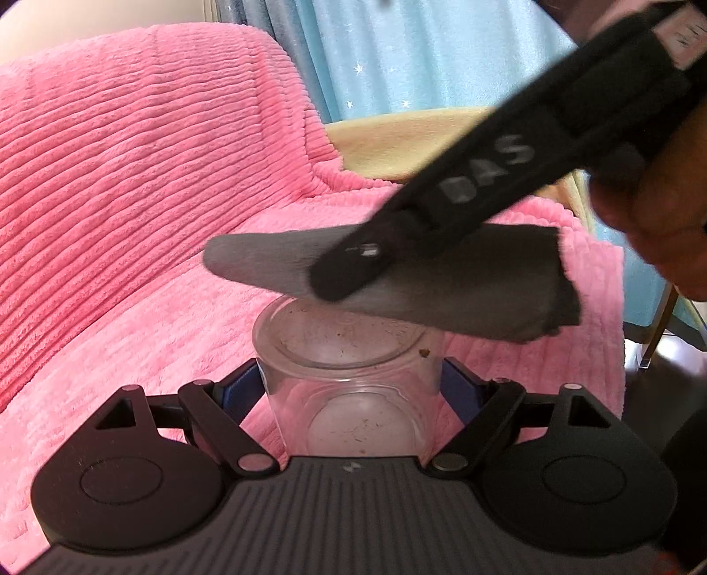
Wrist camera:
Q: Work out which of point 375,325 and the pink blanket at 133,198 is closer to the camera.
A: Point 375,325.
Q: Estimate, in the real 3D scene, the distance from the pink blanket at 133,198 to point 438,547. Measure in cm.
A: About 50.8 centimeters.
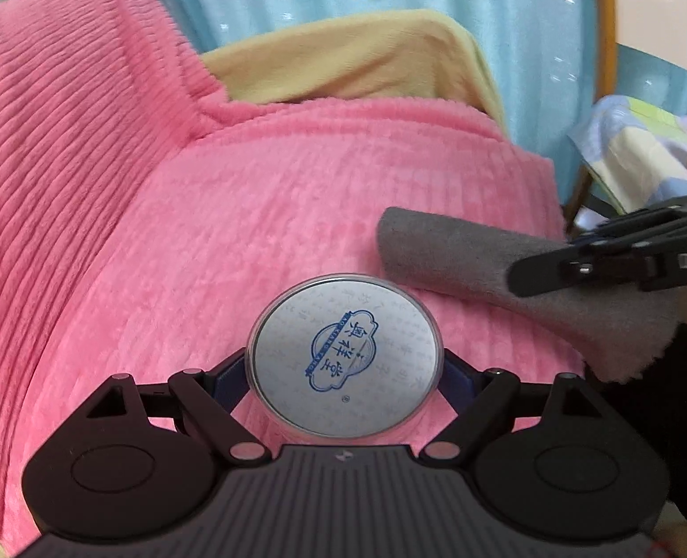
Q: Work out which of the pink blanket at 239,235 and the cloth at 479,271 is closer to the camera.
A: The cloth.
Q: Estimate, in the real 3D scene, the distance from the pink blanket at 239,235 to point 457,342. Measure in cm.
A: About 24.3 centimeters.
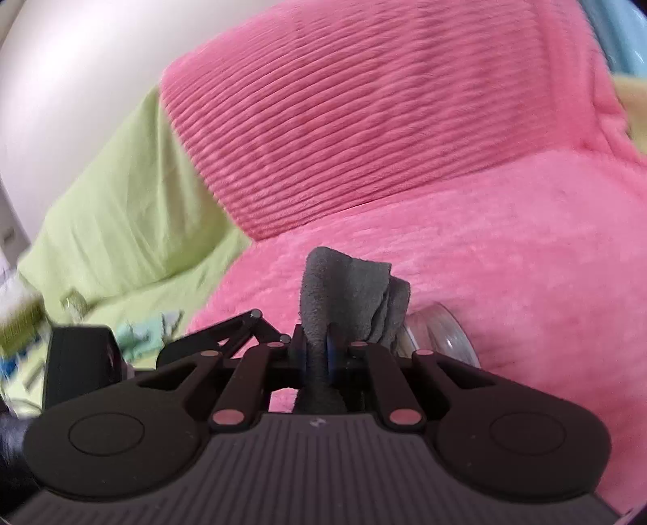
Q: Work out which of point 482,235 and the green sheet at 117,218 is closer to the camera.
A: Point 482,235.
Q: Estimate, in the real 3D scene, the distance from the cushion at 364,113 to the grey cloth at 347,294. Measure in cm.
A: About 40.3 centimeters.
